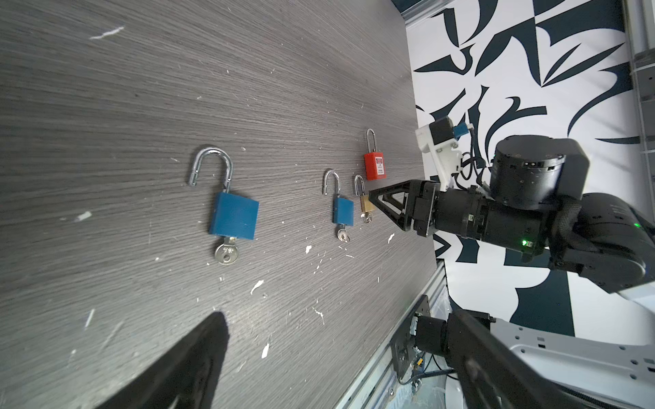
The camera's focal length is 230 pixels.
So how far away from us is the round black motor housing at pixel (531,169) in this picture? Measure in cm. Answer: Around 21.3 centimeters.
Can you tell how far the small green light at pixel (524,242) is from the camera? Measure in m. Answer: Maybe 0.253 meters.
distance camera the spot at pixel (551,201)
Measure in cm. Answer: Looks like 22.8 centimeters.
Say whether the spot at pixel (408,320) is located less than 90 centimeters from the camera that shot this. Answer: yes
